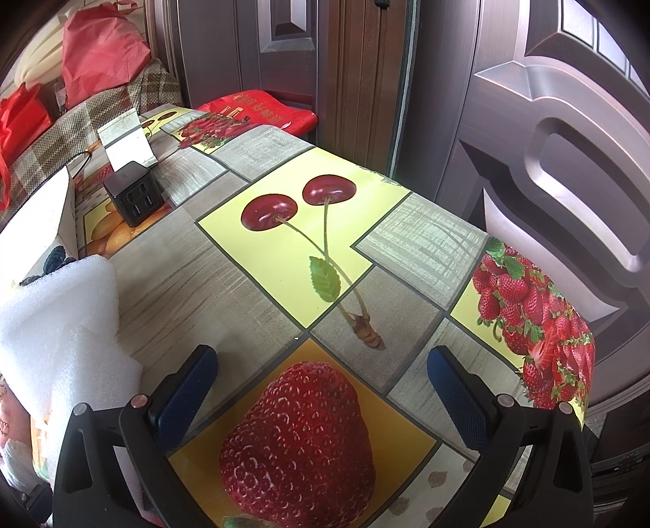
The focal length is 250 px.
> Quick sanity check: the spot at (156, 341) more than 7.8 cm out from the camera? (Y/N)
Y
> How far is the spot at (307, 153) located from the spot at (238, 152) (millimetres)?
68 mm
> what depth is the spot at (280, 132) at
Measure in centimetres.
22.3 cm
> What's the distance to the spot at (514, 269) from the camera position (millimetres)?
124 mm
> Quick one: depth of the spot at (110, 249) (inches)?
6.0 in
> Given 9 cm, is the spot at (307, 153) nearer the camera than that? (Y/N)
N
